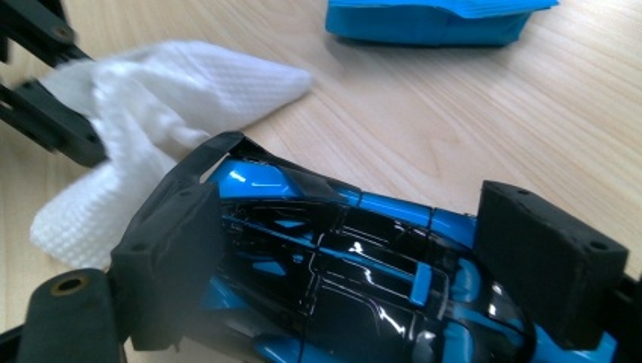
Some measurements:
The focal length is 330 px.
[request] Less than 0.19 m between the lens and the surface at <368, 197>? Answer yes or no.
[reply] yes
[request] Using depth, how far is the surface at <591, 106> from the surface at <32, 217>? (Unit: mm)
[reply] 272 mm
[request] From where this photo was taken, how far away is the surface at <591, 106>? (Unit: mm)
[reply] 161 mm
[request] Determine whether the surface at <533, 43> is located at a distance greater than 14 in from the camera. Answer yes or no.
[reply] no
